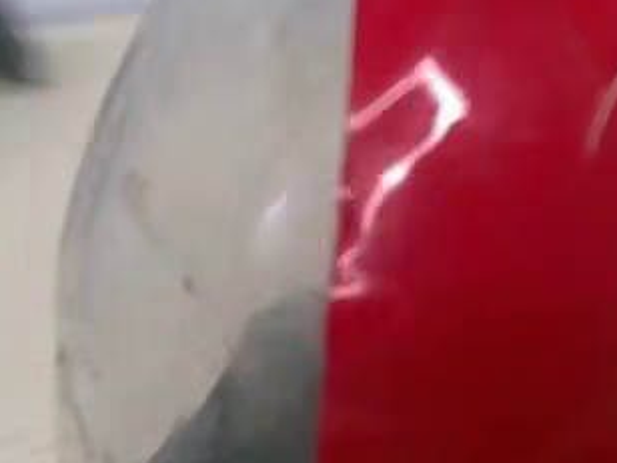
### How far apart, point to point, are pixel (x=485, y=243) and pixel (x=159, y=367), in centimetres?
9.9

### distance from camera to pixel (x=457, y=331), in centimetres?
10.3

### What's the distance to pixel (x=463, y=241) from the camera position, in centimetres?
11.2

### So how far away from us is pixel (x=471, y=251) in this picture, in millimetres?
110

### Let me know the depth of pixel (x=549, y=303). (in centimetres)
10.5

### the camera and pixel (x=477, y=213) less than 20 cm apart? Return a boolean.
true

